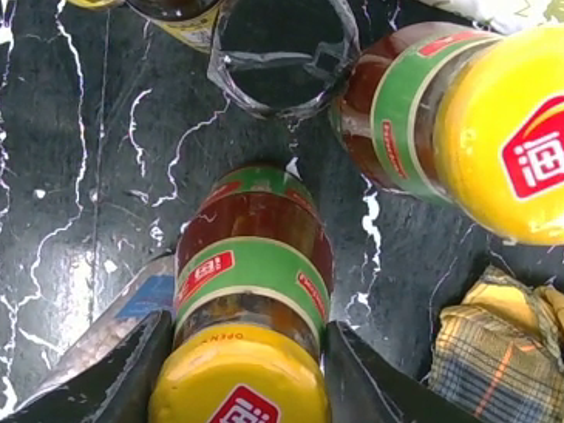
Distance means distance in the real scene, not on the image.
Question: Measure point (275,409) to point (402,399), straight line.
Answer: In the real scene, point (275,409) and point (402,399) are separated by 2.3 cm, point to point.

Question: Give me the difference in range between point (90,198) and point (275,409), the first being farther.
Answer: The depth of point (90,198) exceeds that of point (275,409) by 18.9 cm.

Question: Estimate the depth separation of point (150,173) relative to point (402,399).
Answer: Measured from the camera, point (150,173) sits behind point (402,399) by 19.6 cm.

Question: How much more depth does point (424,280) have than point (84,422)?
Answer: With point (84,422) set to zero depth, point (424,280) sits at 21.3 cm.

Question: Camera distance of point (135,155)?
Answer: The estimated depth of point (135,155) from the camera is 28.5 cm.

